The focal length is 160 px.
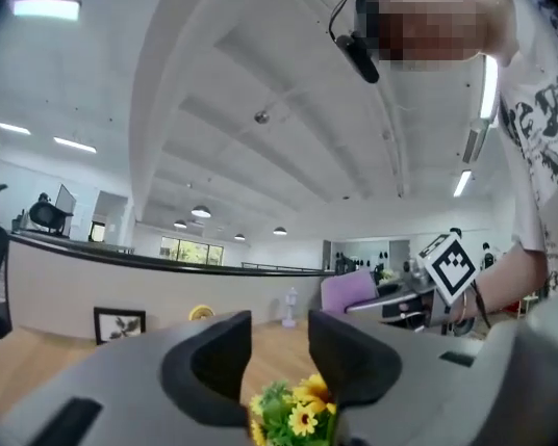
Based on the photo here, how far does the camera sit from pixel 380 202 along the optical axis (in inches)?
187.40

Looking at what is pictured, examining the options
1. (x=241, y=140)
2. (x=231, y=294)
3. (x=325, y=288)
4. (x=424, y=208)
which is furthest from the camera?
(x=424, y=208)

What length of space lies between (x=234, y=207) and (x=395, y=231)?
572.0cm

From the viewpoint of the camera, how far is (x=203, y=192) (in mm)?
5208

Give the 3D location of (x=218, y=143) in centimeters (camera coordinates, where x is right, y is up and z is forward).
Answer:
(-139.0, 184.0, 330.6)

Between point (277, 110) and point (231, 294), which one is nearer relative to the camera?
point (231, 294)

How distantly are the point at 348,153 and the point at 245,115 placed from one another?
93.82 inches

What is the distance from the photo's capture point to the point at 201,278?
50.5 cm

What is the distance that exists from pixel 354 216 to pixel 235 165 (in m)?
4.20

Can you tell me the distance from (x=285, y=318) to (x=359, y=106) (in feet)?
10.37

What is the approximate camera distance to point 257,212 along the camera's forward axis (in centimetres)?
623.4

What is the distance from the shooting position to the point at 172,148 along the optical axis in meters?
3.30

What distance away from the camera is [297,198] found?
218.43 inches

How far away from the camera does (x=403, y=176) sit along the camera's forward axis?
10.830 ft

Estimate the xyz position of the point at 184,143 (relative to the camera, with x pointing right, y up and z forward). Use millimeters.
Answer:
(-2228, 1920, 3231)

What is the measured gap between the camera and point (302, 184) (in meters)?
4.77

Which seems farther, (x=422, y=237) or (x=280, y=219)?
(x=280, y=219)

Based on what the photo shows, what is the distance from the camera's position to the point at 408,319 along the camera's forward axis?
15.1 cm

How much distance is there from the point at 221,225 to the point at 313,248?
3524 mm

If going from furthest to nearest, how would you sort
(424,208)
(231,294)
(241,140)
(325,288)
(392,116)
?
1. (424,208)
2. (241,140)
3. (392,116)
4. (231,294)
5. (325,288)

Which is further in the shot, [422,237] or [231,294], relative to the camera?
[422,237]

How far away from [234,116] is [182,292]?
3309 mm

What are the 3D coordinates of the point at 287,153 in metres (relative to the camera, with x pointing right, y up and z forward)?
(0.212, 1.687, 3.634)
